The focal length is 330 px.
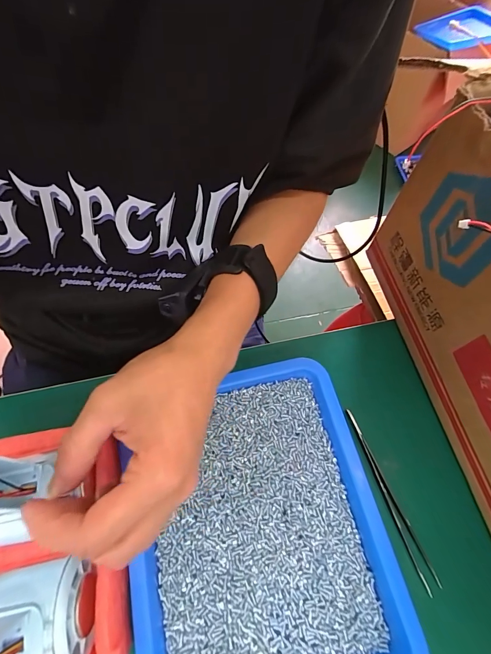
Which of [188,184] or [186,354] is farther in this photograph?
[188,184]

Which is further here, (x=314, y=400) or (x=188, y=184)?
(x=314, y=400)

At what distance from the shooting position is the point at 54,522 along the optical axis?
0.14 m

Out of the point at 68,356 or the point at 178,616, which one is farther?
the point at 68,356

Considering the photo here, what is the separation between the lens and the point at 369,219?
0.70m

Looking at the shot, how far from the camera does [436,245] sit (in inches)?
9.67

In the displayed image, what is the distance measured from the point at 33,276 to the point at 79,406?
0.404 feet

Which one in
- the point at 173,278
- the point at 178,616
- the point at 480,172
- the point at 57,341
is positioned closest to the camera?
the point at 480,172

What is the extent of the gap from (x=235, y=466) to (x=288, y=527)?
5.7 cm

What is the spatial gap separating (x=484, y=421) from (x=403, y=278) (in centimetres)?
13.1

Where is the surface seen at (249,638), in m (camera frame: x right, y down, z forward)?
(0.002, 0.204, 0.213)

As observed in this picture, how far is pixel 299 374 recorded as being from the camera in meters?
0.28

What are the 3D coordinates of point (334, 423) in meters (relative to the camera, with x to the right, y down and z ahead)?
(0.071, 0.076, 0.258)

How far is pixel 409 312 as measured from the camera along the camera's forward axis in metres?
0.30

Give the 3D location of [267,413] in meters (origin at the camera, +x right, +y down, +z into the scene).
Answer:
(0.018, 0.071, 0.268)

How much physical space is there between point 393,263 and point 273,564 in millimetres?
268

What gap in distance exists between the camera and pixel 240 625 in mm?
215

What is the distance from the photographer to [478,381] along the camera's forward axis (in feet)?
0.76

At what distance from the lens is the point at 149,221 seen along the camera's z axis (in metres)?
0.26

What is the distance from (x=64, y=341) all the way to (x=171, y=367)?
23.9cm

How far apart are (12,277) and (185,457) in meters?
0.23

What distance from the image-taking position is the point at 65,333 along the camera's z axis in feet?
1.15

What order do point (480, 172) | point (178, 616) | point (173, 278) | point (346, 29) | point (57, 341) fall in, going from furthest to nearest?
point (57, 341)
point (173, 278)
point (178, 616)
point (480, 172)
point (346, 29)
